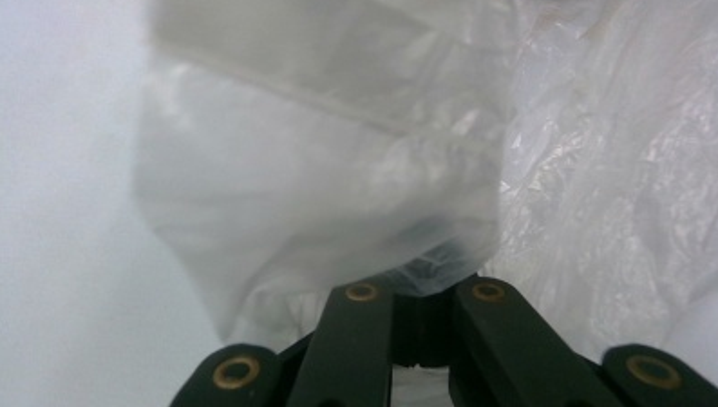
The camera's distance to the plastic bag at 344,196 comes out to 117 millimeters.
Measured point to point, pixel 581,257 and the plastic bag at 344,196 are 68 millimeters apart.
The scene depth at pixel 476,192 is 113 millimeters.
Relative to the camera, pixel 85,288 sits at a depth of 128 millimeters.
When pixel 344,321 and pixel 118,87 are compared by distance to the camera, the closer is pixel 344,321.
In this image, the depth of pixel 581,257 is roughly 105 millimeters.
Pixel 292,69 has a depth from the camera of 130 millimeters.
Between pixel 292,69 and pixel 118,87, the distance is 65 millimeters.
